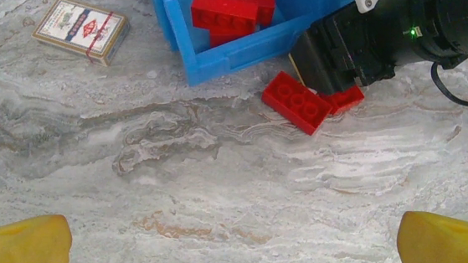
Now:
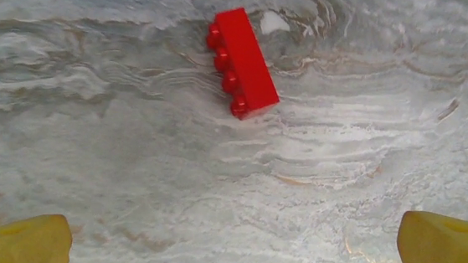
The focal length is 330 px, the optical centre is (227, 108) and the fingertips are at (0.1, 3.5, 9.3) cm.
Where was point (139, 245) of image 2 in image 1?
[249, 240]
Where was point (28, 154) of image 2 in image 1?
[173, 185]
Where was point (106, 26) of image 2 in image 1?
[210, 101]
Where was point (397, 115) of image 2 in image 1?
[414, 140]
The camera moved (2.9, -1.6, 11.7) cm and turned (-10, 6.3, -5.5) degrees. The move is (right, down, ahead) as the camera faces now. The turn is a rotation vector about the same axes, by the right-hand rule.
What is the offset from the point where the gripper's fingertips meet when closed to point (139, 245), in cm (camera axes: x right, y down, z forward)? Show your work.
Match in image 1: (249, 240)
Lens distortion: small
With the camera's turn undone = (249, 240) rotated by (10, -6.3, 5.5) degrees = (203, 177)
Shift in y = 177 - 245 = -68 px
Pixels from centre = 177 - 108 = 69 px
Depth = (focal length · move down - pixels from centre · move ahead) / shift = (330 · (-1.6) - 69 · 11.7) / (-68) = (-528 - 807.3) / (-68) = -1335.3 / (-68) = 19.6 cm
Right of the camera = (x - centre x) · depth / focal length = (139 - 227) · 19.6 / 330 = -5.2 cm
Down from the camera = (y - centre y) · depth / focal length = (245 - 108) · 19.6 / 330 = 8.1 cm
From the fingertips = (right, down, depth) - fingertips = (-5.2, 8.1, 19.6) - (0.1, 3.5, 9.3) = (-5.3, 4.6, 10.3) cm
Between the fingers? no
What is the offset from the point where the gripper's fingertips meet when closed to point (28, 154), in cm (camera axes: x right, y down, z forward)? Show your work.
Match in image 1: (173, 185)
Lens distortion: small
With the camera's turn undone = (173, 185) rotated by (10, -6.3, 5.5) degrees = (132, 120)
Shift in x = 132 - 28 = 104 px
Pixels from centre = 132 - 227 = -95 px
Depth = (focal length · move right - pixels from centre · move ahead) / shift = (330 · 2.9 - (-95) · 11.7) / 104 = (957 - (-1111.5)) / 104 = 2068.5 / 104 = 19.9 cm
Right of the camera ≈ -12.2 cm
Down from the camera ≈ 2.8 cm
From the fingertips = (right, down, depth) - fingertips = (-12.2, 2.8, 19.9) - (0.1, 3.5, 9.3) = (-12.3, -0.7, 10.6) cm
Between the fingers? no
